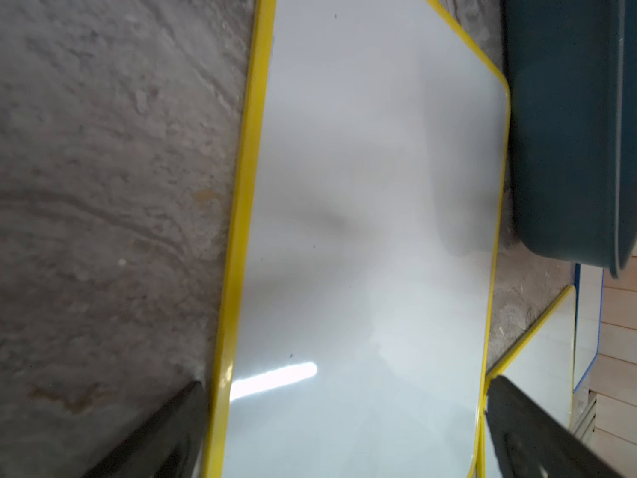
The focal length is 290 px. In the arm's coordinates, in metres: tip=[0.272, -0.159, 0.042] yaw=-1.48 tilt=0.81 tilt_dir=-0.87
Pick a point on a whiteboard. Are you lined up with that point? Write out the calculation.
Whiteboard: at (355, 368)
Going straight down, the gripper lands at: (297, 355)
Gap right in the picture ≈ 0.033 m
Gap up in the picture ≈ -0.016 m
Picture right, in the arm's axes = (cos(yaw), sin(yaw)) = (cos(-1.48), sin(-1.48)) = (0.091, -0.996)
Picture up, in the arm's axes = (-sin(yaw), cos(yaw)) = (0.996, 0.091)
Move = gap right · picture right + gap up · picture up = 0.033 · (0.091, -0.996) + (-0.016) · (0.996, 0.091) = (-0.013, -0.034) m
Target = tip + move = (0.272, -0.159) + (-0.013, -0.034) = (0.259, -0.193) m
Distance to move = √((-0.013)² + (-0.034)²) = 0.036 m
Lined up (within 0.02 m)? 0.036 ≥ 0.02, so no
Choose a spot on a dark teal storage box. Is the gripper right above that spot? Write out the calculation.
Dark teal storage box: at (580, 13)
Going straight down, the gripper lands at: (297, 355)
Gap right in the picture ≈ 0.163 m
Gap up in the picture ≈ 0.167 m
Picture right, in the arm's axes = (cos(yaw), sin(yaw)) = (cos(-1.48), sin(-1.48)) = (0.091, -0.996)
Picture up, in the arm's axes = (-sin(yaw), cos(yaw)) = (0.996, 0.091)
Move = gap right · picture right + gap up · picture up = 0.163 · (0.091, -0.996) + 0.167 · (0.996, 0.091) = (0.181, -0.147) m
Target = tip + move = (0.272, -0.159) + (0.181, -0.147) = (0.453, -0.306) m
Distance to move = √(0.181² + (-0.147)²) = 0.233 m
Lined up (within 0.02 m)? 0.233 ≥ 0.02, so no
